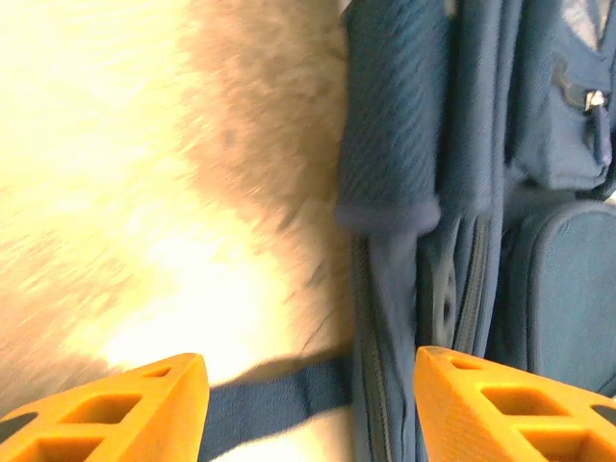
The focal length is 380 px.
**Range to point x=56, y=378? (Unit: cm)**
9.7 cm.

**Can you estimate how far point x=126, y=426 is from the dark strap at x=274, y=405? (Unit: cm)**
8.9 cm.

**the depth at the dark strap at x=274, y=405? (Unit: cm)**
14.0 cm.

**From the camera, how far is point x=126, y=426? (Unit: cm)**
6.0 cm.

**How far apart are point x=56, y=378 and point x=151, y=69 in real space, point to point? (Unit: cm)**
8.7 cm.

**What distance separates point x=39, y=99 from point x=127, y=332? (Unit: cm)**
6.5 cm.

